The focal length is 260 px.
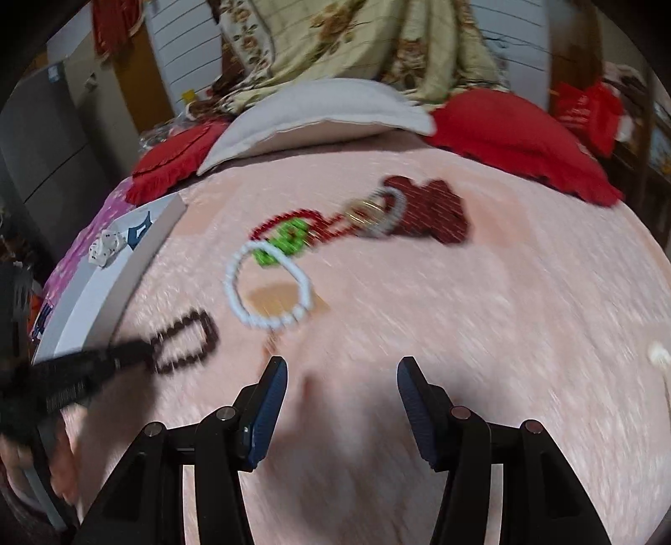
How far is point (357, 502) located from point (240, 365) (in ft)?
0.394

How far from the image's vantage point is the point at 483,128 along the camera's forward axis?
0.301 meters

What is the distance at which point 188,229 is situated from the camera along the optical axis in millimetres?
305

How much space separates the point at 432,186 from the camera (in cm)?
22.3

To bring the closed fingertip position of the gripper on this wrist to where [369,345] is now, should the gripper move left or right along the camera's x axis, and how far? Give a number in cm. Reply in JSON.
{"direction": "right", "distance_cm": 2.0}

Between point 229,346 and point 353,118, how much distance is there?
339 millimetres

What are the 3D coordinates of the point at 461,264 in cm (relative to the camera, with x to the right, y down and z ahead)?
(10.2, -2.7, 19.6)

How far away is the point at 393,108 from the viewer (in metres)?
0.299

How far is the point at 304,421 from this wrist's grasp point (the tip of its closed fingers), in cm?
4.6

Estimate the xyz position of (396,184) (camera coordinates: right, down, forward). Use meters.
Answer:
(0.058, -0.111, 0.232)

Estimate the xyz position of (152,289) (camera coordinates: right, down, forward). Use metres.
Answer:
(-0.214, -0.010, 0.243)

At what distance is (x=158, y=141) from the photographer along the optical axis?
68.3 cm

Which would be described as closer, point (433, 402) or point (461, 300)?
point (433, 402)

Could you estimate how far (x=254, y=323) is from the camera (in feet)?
0.630

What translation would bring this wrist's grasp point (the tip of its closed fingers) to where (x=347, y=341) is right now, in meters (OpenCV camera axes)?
(0.005, -0.007, 0.043)

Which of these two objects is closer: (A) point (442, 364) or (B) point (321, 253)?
(A) point (442, 364)

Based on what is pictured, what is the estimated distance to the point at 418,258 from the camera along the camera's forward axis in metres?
0.207

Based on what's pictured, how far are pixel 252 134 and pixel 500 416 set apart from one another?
1.625 feet

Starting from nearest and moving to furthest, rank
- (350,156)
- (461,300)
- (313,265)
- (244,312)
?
(461,300)
(244,312)
(313,265)
(350,156)

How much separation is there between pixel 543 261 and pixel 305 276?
0.222m

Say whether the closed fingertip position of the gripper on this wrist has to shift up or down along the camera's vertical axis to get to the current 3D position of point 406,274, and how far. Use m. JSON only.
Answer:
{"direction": "up", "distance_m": 0.054}

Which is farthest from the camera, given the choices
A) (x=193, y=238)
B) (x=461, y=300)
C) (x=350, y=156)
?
(x=350, y=156)

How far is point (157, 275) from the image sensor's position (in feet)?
0.843

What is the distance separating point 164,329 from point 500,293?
0.294 metres

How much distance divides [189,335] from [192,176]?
421 mm

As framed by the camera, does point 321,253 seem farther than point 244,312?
Yes

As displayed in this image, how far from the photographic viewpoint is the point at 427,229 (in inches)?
8.24
